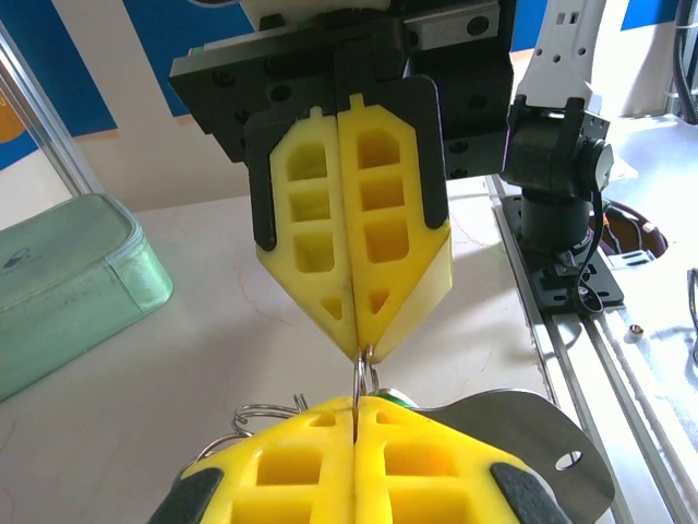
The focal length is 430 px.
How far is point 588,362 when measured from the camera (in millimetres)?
328

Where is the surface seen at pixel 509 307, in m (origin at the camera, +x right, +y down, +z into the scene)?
(0.146, 0.042, 0.391)

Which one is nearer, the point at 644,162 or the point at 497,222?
the point at 497,222

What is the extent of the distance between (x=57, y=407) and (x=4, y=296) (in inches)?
4.91

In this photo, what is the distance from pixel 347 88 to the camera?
110 mm

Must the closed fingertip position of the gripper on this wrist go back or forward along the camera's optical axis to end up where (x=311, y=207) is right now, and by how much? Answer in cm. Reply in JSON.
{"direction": "forward", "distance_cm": 1.9}

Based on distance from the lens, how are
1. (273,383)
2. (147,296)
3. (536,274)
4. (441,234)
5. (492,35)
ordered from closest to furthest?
(441,234) → (492,35) → (273,383) → (536,274) → (147,296)

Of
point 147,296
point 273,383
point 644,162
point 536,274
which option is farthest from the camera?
point 644,162

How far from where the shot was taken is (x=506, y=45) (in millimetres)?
127

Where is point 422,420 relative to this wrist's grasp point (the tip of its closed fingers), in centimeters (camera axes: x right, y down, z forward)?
(1.2, -0.5, -1.4)

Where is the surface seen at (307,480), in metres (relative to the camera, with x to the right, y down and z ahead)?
(-0.007, 0.038, 0.074)

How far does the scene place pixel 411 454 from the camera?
72 millimetres

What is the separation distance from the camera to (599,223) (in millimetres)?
378

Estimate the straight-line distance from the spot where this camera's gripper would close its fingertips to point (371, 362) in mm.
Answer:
17

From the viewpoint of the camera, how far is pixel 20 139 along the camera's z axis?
72.3 centimetres

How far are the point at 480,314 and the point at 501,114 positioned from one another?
0.277 m

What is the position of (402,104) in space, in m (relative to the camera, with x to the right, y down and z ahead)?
(0.013, -0.039, 0.107)

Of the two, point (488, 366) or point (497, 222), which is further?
point (497, 222)

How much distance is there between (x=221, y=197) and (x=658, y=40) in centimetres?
73.7

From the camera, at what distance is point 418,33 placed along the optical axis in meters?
0.122

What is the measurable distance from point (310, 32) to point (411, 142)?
46mm

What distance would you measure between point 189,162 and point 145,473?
58.8 centimetres

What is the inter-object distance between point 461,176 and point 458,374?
224 mm

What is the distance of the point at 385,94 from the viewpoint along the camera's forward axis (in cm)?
10.8

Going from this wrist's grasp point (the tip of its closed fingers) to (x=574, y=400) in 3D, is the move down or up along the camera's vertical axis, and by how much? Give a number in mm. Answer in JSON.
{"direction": "down", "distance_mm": 65}

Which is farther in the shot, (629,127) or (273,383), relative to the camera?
(629,127)

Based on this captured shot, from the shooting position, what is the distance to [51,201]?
0.773 meters
